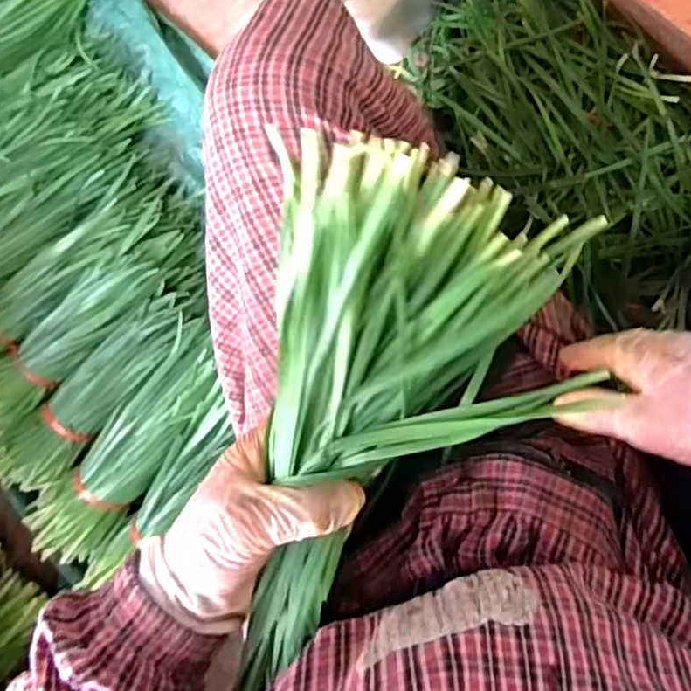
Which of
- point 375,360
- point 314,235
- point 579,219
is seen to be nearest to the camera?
point 314,235

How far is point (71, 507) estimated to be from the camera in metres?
0.94

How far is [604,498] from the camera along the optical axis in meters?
0.41

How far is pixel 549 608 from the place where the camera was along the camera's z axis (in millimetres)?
332

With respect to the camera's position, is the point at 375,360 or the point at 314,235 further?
the point at 375,360

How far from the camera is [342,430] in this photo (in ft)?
1.21

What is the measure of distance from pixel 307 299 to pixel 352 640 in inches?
6.73

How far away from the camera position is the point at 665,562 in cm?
41.2

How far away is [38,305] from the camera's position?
0.91 m

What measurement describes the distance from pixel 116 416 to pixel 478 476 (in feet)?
2.02

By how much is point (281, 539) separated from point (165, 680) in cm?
8.7

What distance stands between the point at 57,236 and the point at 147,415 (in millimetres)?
266

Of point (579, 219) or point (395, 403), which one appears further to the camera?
point (579, 219)

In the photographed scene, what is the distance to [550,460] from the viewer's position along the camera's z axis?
1.390ft

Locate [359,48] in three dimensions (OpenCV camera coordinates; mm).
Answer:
(11, -215, 426)

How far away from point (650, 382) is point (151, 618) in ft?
0.98

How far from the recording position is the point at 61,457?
37.23 inches

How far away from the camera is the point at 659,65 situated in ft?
1.88

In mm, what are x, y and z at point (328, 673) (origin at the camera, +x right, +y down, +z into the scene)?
(-3, 145, 339)

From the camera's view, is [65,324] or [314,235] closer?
[314,235]

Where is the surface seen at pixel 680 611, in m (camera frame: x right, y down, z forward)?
(0.192, 0.144, 0.373)

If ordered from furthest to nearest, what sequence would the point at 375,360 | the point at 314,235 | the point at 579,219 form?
the point at 579,219, the point at 375,360, the point at 314,235

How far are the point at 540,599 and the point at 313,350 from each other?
16.5cm
